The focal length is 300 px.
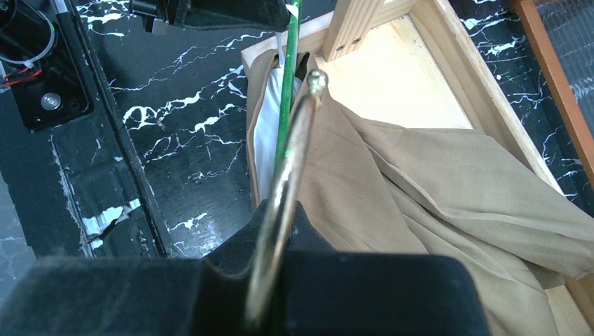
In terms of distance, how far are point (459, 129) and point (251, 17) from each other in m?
0.269

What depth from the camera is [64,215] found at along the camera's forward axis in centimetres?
31.9

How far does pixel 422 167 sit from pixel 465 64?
12.7 centimetres

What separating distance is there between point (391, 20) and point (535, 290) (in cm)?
33.6

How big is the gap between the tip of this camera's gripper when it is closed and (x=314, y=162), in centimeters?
13.9

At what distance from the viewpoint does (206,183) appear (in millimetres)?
336

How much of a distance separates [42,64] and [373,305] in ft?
1.442

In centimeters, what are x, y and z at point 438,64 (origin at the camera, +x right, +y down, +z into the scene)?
(17.4, -13.3, 37.3)

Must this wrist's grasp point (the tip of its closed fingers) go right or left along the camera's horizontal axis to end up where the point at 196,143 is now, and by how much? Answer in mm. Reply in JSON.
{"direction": "left", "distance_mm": 106}

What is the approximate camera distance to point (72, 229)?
317 millimetres

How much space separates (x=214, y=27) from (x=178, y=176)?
0.196 metres

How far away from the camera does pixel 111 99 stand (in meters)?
0.341

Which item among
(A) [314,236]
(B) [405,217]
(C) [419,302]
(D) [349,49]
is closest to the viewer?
(C) [419,302]

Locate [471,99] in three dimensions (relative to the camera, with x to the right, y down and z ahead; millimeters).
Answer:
(203, -83, 352)

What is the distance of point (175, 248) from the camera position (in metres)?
0.324

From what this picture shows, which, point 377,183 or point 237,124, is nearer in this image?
point 377,183

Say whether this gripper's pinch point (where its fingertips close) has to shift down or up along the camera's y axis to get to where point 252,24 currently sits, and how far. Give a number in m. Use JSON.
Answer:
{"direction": "up", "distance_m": 0.112}

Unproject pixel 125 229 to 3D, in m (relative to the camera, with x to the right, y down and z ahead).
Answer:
(-0.184, 0.062, 0.323)

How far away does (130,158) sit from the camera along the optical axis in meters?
0.334

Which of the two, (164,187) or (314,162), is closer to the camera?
(314,162)

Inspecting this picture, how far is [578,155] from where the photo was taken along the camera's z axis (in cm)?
36.1

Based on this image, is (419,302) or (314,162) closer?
(419,302)

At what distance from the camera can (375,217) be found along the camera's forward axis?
0.961ft

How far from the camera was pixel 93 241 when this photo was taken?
31.8 cm

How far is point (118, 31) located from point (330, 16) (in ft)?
0.812

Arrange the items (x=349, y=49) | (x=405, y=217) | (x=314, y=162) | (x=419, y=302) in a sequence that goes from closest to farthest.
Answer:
(x=419, y=302), (x=314, y=162), (x=405, y=217), (x=349, y=49)

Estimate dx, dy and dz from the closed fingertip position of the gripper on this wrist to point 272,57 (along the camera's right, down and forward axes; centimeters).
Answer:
(-1.1, -10.4, 8.0)
